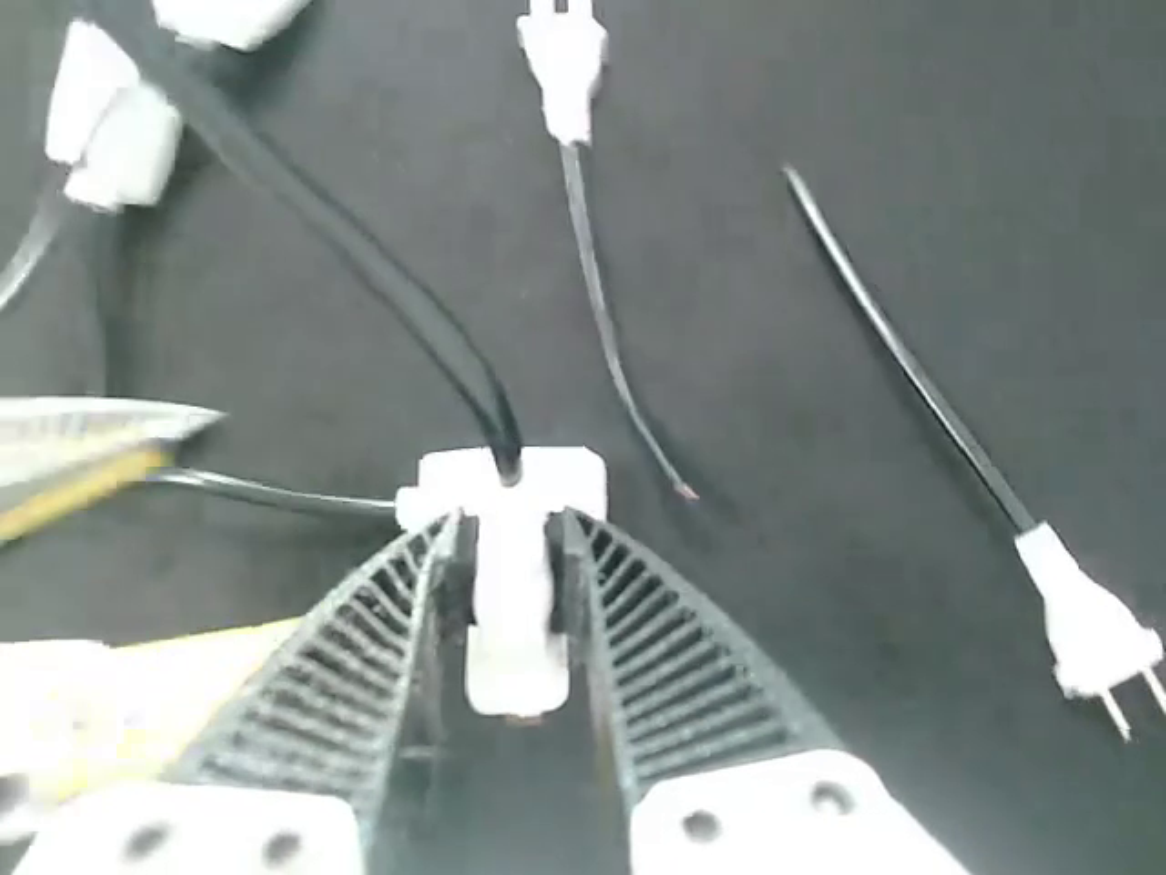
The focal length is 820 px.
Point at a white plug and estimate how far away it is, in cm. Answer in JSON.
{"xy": [1103, 648], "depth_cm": 20.7}
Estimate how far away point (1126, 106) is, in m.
0.261
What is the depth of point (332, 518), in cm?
23.8
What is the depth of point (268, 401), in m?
0.250
